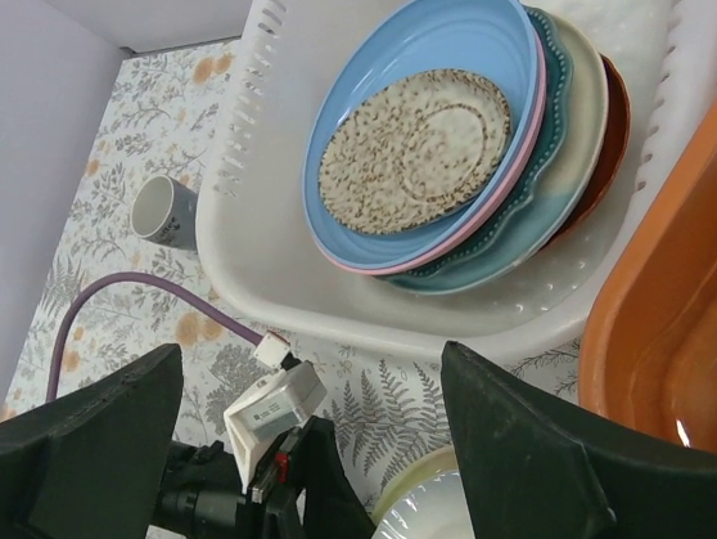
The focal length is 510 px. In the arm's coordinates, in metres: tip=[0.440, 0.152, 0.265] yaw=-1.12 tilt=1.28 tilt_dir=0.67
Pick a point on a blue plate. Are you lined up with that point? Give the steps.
Blue plate: at (465, 26)
Going straight down, the gripper lands at: (528, 417)
Offset right in the image ≈ 0.018 m, after correcting for the viewing angle (in raw pixels, the point is left of the landing spot)
Offset up in the image ≈ 0.244 m
Image right, in the arm's axes = (cos(yaw), sin(yaw)) = (cos(-1.12), sin(-1.12)) = (0.436, -0.900)
Image up, in the arm's axes = (-sin(yaw), cos(yaw)) = (0.900, 0.436)
Move = offset right × image right + offset up × image up = 0.018 × (0.436, -0.900) + 0.244 × (0.900, 0.436) = (0.227, 0.090) m
New position = tip + move = (0.440, 0.152) + (0.227, 0.090) = (0.667, 0.242) m
Distance to move = √(0.227² + 0.090²) = 0.244 m
Lined up (within 0.02 m)? 0.244 ≥ 0.02, so no
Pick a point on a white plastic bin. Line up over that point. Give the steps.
White plastic bin: at (339, 8)
Going straight down, the gripper lands at: (528, 417)
Offset right in the image ≈ -0.080 m
Offset up in the image ≈ 0.322 m
Image right, in the arm's axes = (cos(yaw), sin(yaw)) = (cos(-1.12), sin(-1.12)) = (0.436, -0.900)
Image up, in the arm's axes = (-sin(yaw), cos(yaw)) = (0.900, 0.436)
Move = offset right × image right + offset up × image up = -0.080 × (0.436, -0.900) + 0.322 × (0.900, 0.436) = (0.255, 0.212) m
New position = tip + move = (0.440, 0.152) + (0.255, 0.212) = (0.695, 0.364) m
Distance to move = √(0.255² + 0.212²) = 0.332 m
Lined up to begin with (within 0.02 m)? 0.332 ≥ 0.02, so no
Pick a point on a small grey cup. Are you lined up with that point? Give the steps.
Small grey cup: at (163, 212)
Going straight down, the gripper lands at: (528, 417)
Offset right in the image ≈ -0.306 m
Offset up in the image ≈ 0.212 m
Image right, in the arm's axes = (cos(yaw), sin(yaw)) = (cos(-1.12), sin(-1.12)) = (0.436, -0.900)
Image up, in the arm's axes = (-sin(yaw), cos(yaw)) = (0.900, 0.436)
Move = offset right × image right + offset up × image up = -0.306 × (0.436, -0.900) + 0.212 × (0.900, 0.436) = (0.057, 0.368) m
New position = tip + move = (0.440, 0.152) + (0.057, 0.368) = (0.497, 0.520) m
Distance to move = √(0.057² + 0.368²) = 0.372 m
Lined up (within 0.02 m)? 0.372 ≥ 0.02, so no
